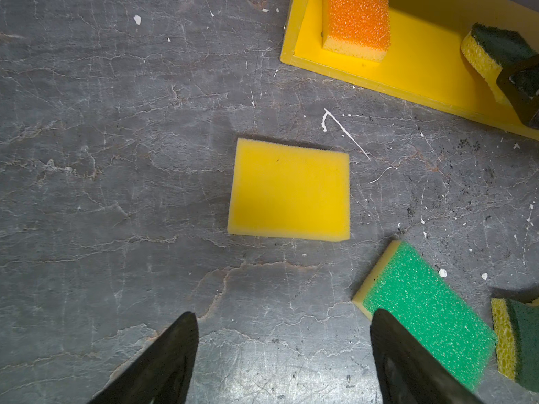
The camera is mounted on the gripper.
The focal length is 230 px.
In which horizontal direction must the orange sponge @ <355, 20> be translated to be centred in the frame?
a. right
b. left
b
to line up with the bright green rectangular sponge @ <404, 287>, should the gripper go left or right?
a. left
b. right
b
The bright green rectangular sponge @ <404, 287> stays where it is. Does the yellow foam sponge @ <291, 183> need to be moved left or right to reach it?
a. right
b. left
a
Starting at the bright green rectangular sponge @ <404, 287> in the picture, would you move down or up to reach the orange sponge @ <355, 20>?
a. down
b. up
b
